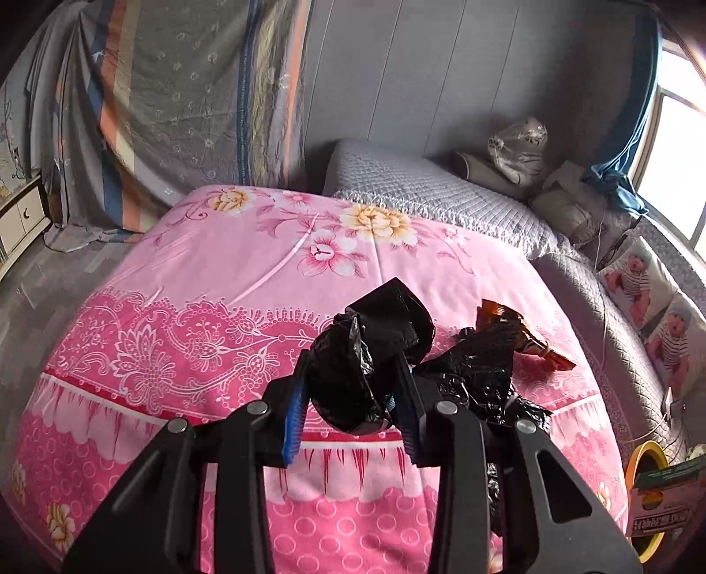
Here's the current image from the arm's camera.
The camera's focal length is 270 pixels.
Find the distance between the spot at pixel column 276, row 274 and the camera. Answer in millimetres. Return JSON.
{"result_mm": 306}
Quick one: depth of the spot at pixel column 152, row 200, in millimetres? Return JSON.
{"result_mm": 1114}
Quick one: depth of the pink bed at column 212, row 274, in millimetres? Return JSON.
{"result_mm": 285}
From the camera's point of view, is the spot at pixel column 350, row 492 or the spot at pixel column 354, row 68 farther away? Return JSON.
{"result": "spot at pixel column 354, row 68"}
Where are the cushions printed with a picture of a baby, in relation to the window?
They are below the window, on the right side of the room.
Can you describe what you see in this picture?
My black gripper is holding crumpled black plastic above a large surface with a pink floral cover, in a room with grey quilted seating and a bright window.
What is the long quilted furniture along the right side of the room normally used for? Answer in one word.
Sitting
